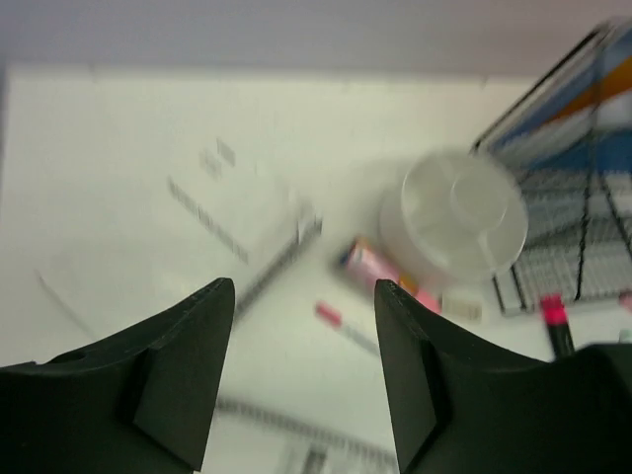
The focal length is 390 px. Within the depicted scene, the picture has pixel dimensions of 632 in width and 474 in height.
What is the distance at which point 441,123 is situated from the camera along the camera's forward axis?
59.8cm

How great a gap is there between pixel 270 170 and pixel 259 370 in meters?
0.252

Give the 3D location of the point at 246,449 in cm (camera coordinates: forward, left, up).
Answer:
(39.1, 7.4, -21.2)

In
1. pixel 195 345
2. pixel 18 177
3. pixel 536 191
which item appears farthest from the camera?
pixel 536 191

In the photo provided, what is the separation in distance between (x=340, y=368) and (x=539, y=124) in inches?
13.61

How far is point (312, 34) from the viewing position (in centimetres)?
46.6

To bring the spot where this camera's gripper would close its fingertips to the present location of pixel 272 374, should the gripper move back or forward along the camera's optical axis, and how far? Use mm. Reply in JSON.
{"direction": "forward", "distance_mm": 272}

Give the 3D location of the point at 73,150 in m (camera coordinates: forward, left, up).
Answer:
(0.468, 0.300, 0.112)

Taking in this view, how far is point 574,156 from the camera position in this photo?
1.369ft

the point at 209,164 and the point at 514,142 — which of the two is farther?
the point at 209,164

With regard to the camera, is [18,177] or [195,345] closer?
[195,345]

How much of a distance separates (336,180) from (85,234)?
0.312 meters

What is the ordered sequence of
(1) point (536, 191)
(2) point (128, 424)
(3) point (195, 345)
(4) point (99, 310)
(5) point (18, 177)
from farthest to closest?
(1) point (536, 191) → (5) point (18, 177) → (4) point (99, 310) → (3) point (195, 345) → (2) point (128, 424)

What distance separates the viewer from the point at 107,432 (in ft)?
0.209

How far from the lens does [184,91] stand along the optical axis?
52.5 cm

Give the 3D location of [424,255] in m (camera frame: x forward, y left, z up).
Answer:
(0.413, -0.113, -0.014)

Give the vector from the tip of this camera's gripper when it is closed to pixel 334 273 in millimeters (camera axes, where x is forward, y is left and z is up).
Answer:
(328, -25, -22)

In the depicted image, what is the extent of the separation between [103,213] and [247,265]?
7.01 inches

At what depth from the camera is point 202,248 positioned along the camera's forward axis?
0.456 metres

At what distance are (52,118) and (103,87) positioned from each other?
0.238 feet

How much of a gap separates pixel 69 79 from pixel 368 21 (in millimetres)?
375

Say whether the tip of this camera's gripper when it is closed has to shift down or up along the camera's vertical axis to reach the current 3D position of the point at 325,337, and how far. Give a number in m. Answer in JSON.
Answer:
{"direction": "down", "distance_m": 0.094}

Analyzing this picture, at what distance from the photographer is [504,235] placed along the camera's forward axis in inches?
17.77

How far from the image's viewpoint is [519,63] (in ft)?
1.878

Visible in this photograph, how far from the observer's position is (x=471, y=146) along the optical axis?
594 mm

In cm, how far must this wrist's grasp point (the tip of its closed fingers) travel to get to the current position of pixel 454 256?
30.6
